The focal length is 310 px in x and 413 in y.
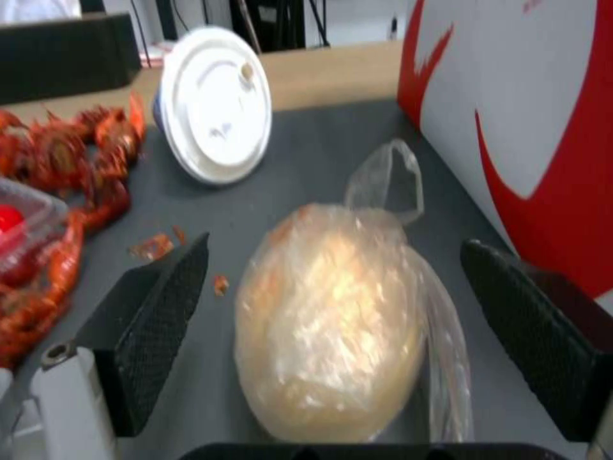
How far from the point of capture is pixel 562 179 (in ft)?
0.476

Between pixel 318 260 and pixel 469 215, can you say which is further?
pixel 469 215

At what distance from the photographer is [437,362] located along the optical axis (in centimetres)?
16.1

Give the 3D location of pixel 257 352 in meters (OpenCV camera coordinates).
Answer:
(-0.022, 0.040, 0.136)

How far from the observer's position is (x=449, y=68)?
0.220 metres

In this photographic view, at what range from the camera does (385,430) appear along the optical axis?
0.466 feet

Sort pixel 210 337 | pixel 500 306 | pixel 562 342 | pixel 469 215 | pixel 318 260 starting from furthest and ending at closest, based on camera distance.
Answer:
pixel 469 215
pixel 210 337
pixel 318 260
pixel 500 306
pixel 562 342

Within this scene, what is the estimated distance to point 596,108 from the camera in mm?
126

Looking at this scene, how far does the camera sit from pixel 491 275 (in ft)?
0.340

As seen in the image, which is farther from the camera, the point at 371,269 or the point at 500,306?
the point at 371,269

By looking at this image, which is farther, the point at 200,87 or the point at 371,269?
the point at 200,87

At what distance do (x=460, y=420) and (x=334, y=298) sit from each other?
0.072 metres

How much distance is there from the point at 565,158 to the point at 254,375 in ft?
0.522

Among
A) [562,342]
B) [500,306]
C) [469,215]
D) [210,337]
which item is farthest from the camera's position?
[469,215]

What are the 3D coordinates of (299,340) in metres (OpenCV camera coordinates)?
(-0.003, 0.034, 0.130)

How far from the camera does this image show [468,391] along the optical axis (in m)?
0.150

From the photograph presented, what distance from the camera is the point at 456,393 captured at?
15.0 centimetres

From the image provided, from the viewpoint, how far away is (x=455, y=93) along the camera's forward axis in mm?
217

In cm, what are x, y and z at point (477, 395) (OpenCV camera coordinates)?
(8.2, 5.9, 14.9)

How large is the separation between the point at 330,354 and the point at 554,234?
0.405 ft

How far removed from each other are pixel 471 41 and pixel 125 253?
269 millimetres

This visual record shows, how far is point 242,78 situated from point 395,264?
0.642ft

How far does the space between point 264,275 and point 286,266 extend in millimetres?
13
